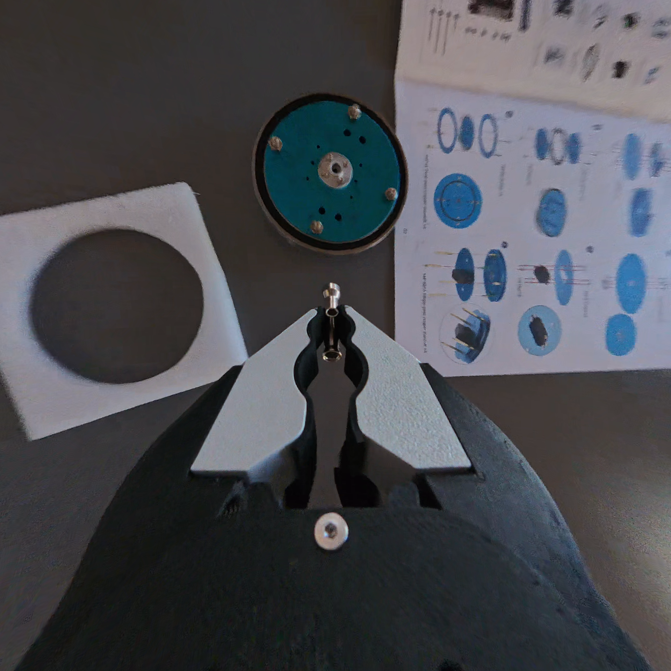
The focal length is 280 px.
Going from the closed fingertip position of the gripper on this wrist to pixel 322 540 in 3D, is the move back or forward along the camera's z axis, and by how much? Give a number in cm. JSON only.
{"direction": "back", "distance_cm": 10.2}

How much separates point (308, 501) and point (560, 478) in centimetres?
20.5

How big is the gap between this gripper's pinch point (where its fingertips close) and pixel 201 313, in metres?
0.09

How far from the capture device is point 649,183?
23.8cm

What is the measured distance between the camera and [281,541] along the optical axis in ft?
0.16

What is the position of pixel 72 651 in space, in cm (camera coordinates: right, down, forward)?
(-3.6, 4.3, 3.8)

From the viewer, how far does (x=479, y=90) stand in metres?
0.21

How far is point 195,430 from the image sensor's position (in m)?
0.07

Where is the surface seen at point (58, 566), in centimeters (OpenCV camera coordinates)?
(-16.0, 13.3, 16.2)

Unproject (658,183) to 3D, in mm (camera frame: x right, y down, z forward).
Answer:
(276, -130, 240)

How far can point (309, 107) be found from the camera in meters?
0.16

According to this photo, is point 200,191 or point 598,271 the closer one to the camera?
point 200,191

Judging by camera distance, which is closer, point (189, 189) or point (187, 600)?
point (187, 600)

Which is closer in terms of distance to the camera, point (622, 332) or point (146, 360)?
point (146, 360)

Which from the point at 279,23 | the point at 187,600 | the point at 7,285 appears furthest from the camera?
the point at 279,23

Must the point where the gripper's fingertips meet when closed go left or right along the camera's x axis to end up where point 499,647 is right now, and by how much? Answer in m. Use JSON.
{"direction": "right", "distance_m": 0.024}

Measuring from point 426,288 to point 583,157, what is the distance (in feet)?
0.56

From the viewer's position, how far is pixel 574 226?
227 mm

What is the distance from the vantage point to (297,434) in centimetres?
7.2

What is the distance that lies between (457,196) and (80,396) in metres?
0.27

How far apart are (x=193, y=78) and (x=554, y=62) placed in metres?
0.26

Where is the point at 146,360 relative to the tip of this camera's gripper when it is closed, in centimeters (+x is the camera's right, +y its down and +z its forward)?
(-11.3, 2.8, 1.8)

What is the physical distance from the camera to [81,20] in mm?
162

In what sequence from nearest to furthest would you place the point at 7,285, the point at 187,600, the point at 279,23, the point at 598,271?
the point at 187,600, the point at 7,285, the point at 279,23, the point at 598,271

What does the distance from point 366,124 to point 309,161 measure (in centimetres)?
4.3

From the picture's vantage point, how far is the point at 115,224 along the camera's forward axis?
0.16m

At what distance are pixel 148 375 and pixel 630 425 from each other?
1.238 ft
